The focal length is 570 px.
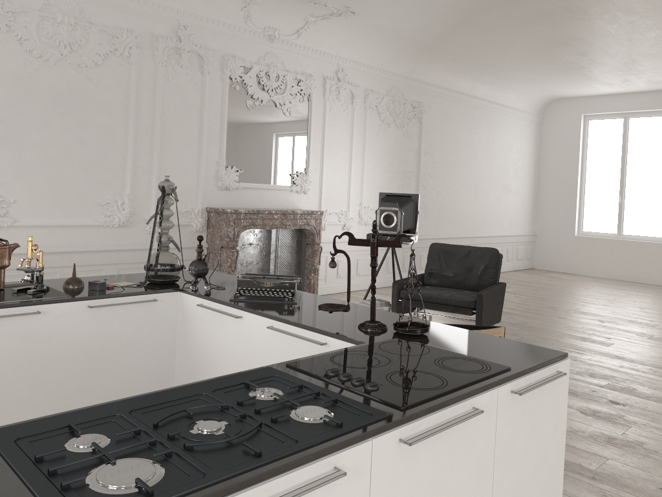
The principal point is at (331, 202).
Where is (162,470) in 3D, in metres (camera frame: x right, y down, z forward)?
(-0.35, 0.55, 1.19)

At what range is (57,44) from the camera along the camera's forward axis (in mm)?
5551

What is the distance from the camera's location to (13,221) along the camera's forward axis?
532cm

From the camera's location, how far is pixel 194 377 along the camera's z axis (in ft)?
10.5

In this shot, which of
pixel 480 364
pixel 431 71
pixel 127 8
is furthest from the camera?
pixel 431 71

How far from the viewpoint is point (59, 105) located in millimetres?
5603

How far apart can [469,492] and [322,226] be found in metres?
6.42

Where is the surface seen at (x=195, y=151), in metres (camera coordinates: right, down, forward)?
(-1.59, -0.60, 6.70)

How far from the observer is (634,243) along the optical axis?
11541mm

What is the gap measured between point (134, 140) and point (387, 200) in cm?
300

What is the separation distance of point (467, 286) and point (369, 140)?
3298 mm

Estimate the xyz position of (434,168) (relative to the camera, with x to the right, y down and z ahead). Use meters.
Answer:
(1.82, -0.60, 10.11)

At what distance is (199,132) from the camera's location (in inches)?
265

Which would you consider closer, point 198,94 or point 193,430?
point 193,430

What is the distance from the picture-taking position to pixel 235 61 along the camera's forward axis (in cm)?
698

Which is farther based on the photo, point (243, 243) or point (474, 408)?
point (243, 243)

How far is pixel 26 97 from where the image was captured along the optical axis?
5392 millimetres

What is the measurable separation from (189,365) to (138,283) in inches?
23.0

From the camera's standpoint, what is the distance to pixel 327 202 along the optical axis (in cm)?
827

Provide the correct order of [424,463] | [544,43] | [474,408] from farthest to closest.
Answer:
[544,43] > [474,408] > [424,463]

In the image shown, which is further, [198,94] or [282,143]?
[282,143]

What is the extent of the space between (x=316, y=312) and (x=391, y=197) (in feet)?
14.3

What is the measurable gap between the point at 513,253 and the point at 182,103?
8350 millimetres
